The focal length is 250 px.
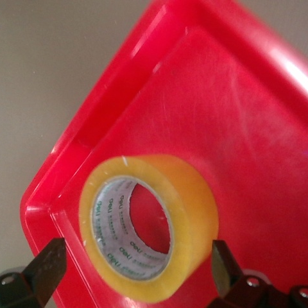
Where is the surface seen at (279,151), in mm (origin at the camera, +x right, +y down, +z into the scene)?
(89, -2, 173)

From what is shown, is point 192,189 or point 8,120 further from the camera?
point 8,120

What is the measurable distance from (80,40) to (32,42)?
9.7 centimetres

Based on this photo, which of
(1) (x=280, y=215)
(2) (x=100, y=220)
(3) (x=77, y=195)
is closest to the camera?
(1) (x=280, y=215)

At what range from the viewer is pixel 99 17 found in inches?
10.43

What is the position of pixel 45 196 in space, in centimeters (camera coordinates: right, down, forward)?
(-13.5, 5.3, 31.1)

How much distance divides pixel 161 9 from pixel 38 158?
251mm

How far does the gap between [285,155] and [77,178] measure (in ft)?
0.735

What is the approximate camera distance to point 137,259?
0.718 ft

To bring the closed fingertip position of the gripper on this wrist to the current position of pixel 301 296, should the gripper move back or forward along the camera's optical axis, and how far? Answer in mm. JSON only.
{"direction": "back", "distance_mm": 71}

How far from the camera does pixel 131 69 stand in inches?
8.55

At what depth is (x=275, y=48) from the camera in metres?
0.151

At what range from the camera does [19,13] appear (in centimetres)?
34.9

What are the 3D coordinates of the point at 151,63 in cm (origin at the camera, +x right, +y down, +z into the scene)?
(-0.2, -8.0, 22.1)

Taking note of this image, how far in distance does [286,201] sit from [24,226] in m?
0.297

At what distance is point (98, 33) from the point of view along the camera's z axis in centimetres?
26.6

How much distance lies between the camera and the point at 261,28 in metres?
0.155

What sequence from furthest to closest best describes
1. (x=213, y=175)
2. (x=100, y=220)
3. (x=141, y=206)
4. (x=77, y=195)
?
(x=77, y=195) → (x=141, y=206) → (x=100, y=220) → (x=213, y=175)

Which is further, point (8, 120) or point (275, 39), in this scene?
point (8, 120)

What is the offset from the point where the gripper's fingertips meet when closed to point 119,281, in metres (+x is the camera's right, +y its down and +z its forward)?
(-0.019, 0.042, 0.035)

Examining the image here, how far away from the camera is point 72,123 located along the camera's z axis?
0.250m

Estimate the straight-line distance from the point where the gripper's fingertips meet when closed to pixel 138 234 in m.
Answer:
0.089

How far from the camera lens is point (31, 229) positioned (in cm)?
30.9

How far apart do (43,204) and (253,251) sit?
0.255 meters

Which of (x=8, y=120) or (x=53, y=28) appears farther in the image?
(x=8, y=120)

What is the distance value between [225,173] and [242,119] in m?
0.044

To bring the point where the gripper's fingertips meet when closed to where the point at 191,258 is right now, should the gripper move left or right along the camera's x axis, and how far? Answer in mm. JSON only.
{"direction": "right", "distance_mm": 34}
